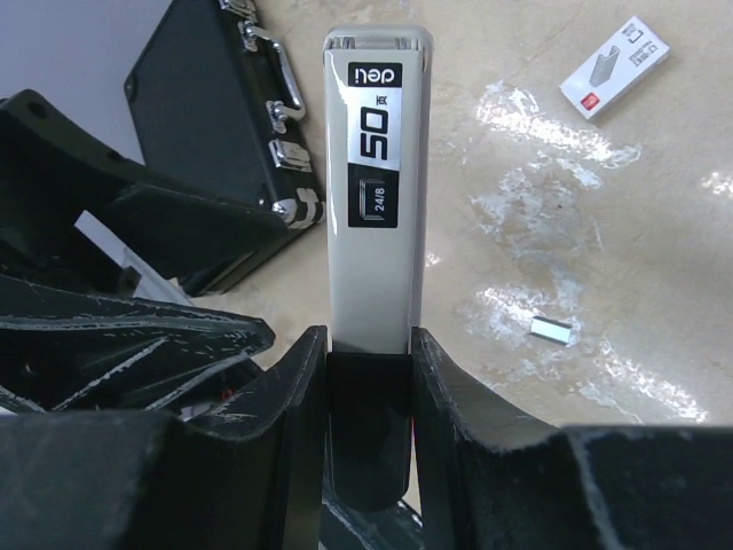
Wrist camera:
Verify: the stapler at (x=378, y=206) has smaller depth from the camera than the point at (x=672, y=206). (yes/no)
yes

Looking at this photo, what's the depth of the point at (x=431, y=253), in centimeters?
37.2 cm

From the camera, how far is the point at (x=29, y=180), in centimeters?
18.2 cm

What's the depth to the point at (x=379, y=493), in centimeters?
14.6 cm

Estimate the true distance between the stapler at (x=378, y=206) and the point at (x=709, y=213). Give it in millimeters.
238 mm

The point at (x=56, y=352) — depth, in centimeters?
15.9 cm

